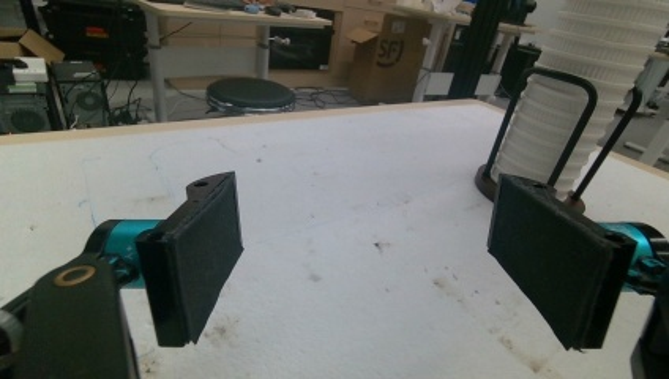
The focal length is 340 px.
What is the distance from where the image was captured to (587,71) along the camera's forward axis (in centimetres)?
27.5

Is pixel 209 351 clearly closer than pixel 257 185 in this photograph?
Yes

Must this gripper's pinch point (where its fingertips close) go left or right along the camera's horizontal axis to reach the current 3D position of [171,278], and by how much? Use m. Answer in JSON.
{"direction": "left", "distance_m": 0.042}

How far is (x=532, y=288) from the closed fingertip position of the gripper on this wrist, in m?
0.05

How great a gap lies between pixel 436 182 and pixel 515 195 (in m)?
0.27

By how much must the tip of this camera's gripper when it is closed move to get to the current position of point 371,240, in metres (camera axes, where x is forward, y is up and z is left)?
(0.150, -0.032, -0.019)

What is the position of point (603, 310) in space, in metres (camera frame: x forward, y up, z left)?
(0.067, -0.024, -0.053)

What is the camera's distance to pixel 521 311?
0.22 m

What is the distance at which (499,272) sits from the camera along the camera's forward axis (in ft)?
0.83

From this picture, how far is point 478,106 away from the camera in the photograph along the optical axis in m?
0.66

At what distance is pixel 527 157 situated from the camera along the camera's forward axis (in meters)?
0.32

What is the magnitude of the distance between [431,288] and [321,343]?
8.7 cm

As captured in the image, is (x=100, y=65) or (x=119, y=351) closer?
(x=119, y=351)

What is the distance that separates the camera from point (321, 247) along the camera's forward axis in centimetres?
24.8

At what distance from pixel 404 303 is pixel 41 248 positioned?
0.743 feet

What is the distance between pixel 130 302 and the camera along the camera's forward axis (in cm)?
18.6

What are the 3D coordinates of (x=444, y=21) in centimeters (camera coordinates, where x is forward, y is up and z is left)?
(201.8, 99.4, -64.8)

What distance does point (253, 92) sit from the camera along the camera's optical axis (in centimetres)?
122.7

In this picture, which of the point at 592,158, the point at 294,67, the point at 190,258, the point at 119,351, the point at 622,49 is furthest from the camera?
the point at 294,67

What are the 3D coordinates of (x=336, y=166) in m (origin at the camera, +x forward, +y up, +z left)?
(0.359, 0.024, -0.002)

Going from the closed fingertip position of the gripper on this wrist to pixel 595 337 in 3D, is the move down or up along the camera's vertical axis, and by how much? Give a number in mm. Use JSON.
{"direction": "down", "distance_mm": 23}

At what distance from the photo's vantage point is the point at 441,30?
2.10 metres

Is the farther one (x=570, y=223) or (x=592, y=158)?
(x=592, y=158)

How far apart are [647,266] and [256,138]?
36.3cm

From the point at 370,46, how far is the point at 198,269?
8.822ft

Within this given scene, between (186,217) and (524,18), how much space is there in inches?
132.18

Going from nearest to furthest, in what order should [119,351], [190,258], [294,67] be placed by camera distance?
[119,351], [190,258], [294,67]
